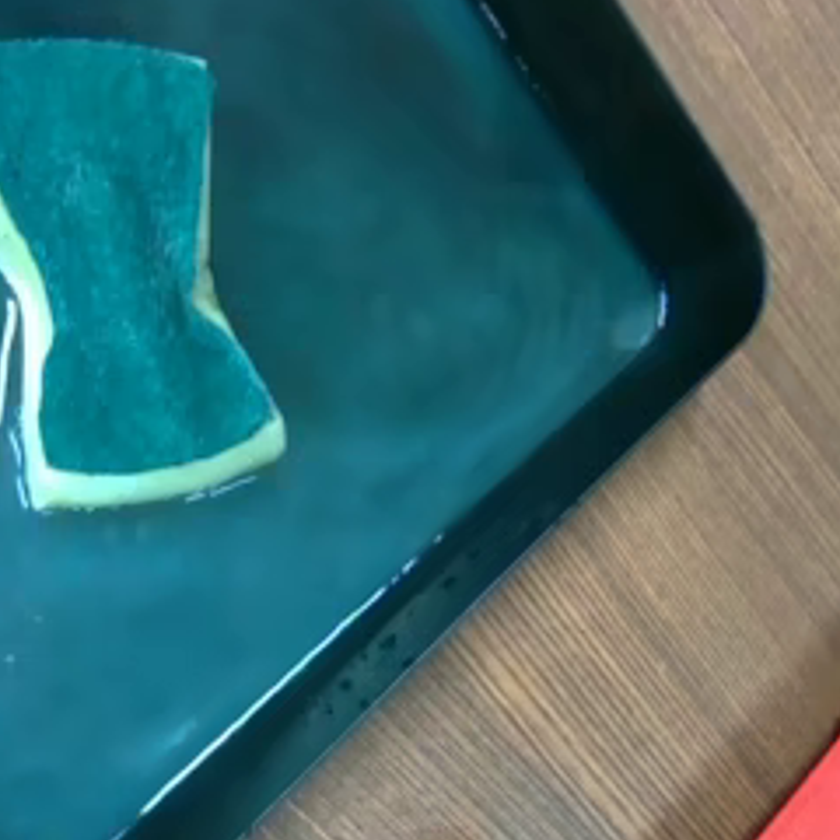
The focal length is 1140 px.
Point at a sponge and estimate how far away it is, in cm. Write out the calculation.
Pixel: (113, 278)
Edges: (58, 39), (152, 502)
Size in the image = √((152 - 58)² + (502 - 39)²) = 472 px
Real size ≈ 9.3 cm
Distance from the camera = focal length · real size / size in the image = 1140 · 9.3 / 472 = 22.5 cm
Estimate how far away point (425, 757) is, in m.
0.295
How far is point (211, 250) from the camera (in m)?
0.266
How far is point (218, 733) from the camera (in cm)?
26.5
